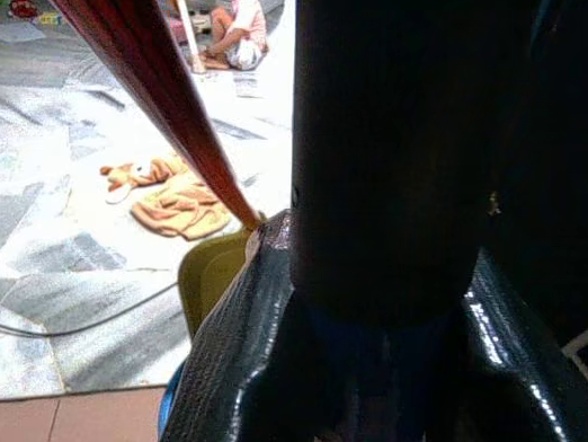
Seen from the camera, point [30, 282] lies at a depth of 43 in.
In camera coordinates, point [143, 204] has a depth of 51 in.
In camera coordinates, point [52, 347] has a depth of 38 in.
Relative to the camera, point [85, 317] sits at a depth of 41 in.
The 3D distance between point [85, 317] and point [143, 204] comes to 15 in.
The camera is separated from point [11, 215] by 49 in.
